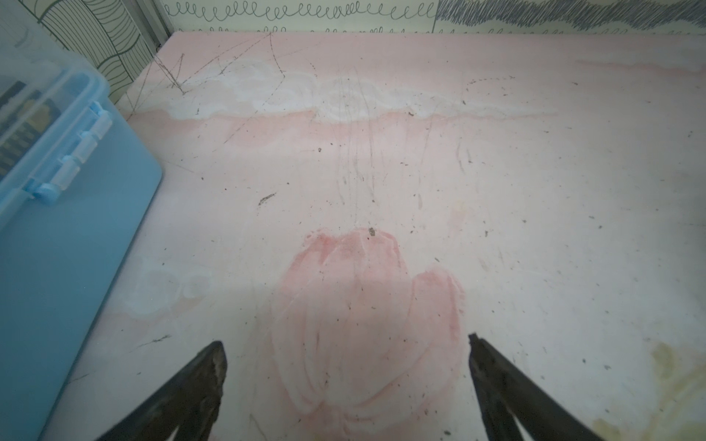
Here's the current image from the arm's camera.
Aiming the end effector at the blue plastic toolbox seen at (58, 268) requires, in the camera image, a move up.
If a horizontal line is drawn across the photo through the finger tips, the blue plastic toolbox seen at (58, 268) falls above it.
